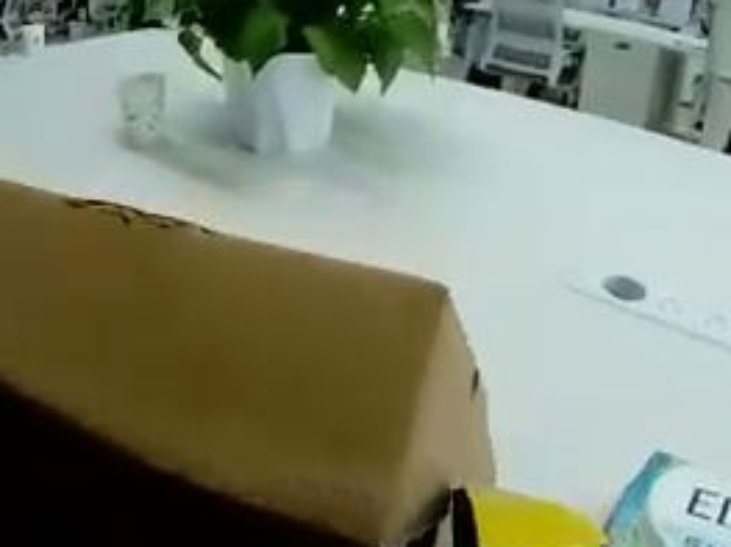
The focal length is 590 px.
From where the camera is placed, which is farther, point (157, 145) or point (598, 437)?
point (157, 145)

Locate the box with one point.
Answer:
(151, 359)

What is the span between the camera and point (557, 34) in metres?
2.982

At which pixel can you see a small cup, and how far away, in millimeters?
(143, 109), 711 millimeters

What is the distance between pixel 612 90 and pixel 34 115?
290.0cm

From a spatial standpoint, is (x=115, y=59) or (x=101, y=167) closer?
(x=101, y=167)

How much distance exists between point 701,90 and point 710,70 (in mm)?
312

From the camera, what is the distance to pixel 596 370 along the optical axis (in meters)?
0.379

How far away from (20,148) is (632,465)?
0.801 metres

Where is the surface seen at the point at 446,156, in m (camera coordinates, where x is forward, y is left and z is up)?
(0.741, -0.103, 0.150)

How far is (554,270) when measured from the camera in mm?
497

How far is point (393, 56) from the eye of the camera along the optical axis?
680 mm

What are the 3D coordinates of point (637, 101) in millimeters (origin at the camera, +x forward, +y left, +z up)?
(2840, -1470, 921)

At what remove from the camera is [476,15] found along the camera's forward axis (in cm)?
333.8

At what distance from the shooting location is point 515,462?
309mm

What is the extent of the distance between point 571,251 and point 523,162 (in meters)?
0.250

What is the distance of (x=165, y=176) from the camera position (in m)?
0.637

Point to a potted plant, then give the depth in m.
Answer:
[290, 26], 0.599 m

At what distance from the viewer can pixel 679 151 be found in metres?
0.853

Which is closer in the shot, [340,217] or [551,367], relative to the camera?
[551,367]
